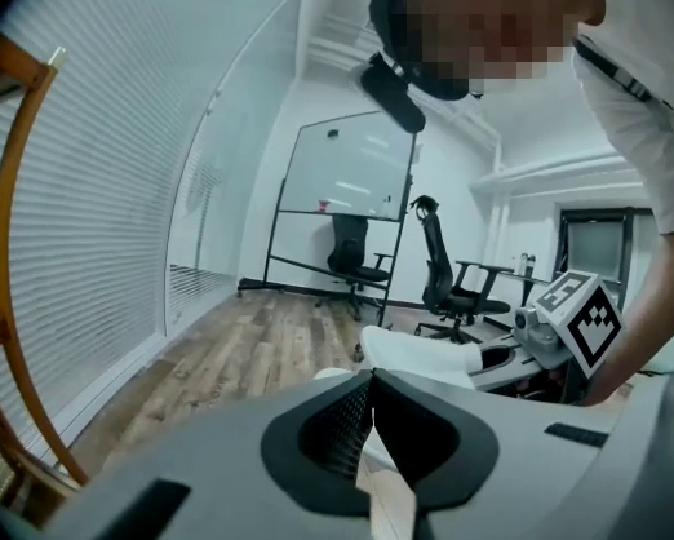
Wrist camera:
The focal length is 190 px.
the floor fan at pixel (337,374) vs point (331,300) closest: Not found
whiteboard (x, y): (342,168)
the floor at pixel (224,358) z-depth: 0.77 m
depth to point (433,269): 1.25 m
